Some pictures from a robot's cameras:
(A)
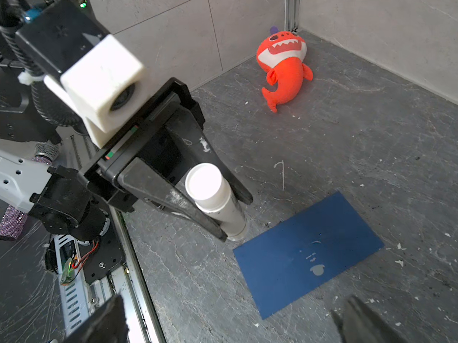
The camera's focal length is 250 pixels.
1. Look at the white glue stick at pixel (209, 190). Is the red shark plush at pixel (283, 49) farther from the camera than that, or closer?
Farther
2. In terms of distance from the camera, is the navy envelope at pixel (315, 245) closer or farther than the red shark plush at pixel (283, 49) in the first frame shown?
Closer
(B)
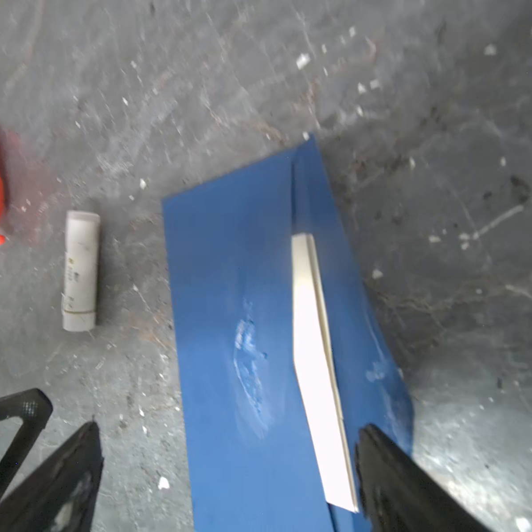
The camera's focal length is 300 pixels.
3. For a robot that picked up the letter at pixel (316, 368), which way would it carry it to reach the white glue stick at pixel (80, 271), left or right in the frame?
Left
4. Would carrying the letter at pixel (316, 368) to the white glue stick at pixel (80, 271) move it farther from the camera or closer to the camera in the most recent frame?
Farther
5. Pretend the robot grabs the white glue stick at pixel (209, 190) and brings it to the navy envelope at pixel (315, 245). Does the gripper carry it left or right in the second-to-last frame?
Right
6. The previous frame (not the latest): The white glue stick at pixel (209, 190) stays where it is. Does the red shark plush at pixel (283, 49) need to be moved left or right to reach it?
Left
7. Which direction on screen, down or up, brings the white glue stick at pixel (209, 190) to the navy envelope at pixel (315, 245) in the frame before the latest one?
Down
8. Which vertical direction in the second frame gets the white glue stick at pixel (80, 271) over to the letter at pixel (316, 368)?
Down
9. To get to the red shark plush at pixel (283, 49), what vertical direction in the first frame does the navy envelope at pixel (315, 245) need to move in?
Up
